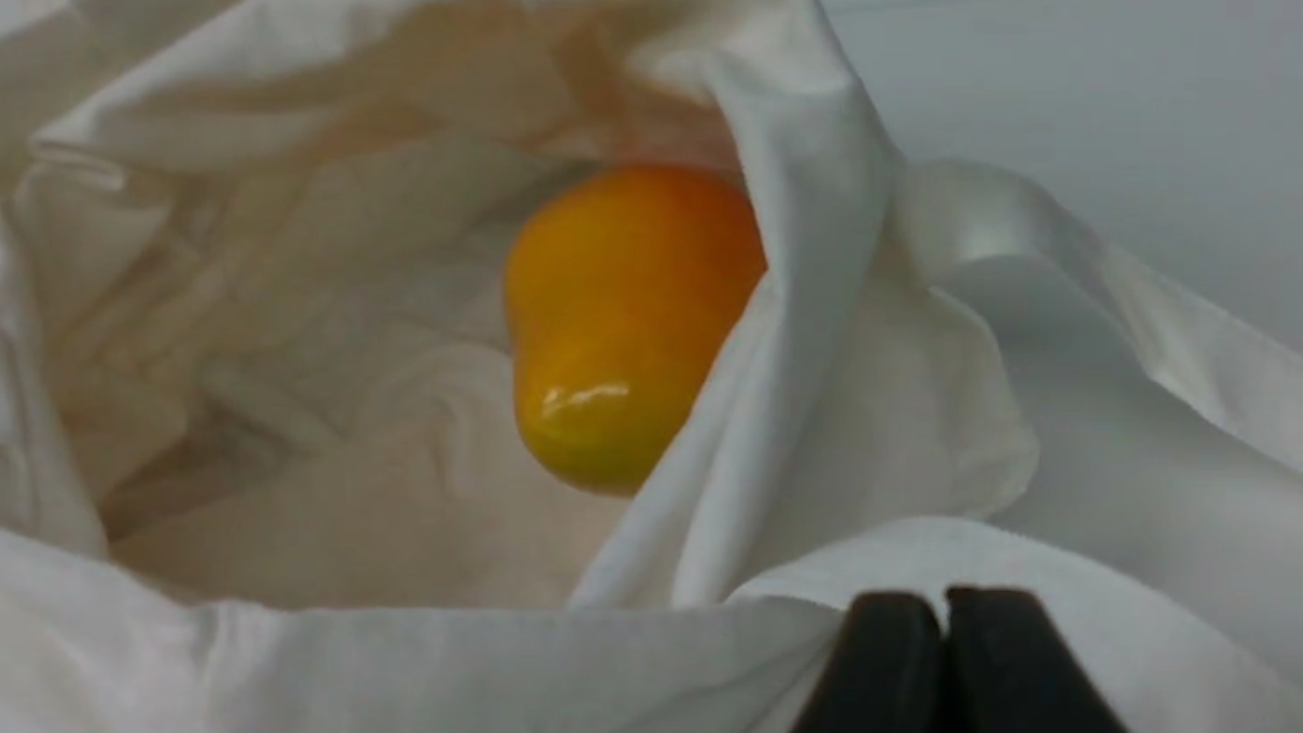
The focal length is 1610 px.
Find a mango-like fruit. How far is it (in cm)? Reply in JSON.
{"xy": [625, 314], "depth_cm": 34.5}
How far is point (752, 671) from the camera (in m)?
0.29
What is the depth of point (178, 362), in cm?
36.7
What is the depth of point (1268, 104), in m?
0.50
